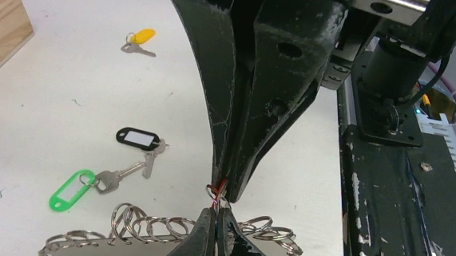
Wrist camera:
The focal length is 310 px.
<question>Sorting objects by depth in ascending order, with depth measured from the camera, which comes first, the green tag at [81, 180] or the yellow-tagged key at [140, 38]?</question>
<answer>the green tag</answer>
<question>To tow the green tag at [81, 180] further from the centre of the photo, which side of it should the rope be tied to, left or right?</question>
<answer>left</answer>
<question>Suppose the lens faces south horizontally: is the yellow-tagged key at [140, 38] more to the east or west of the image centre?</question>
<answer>east</answer>
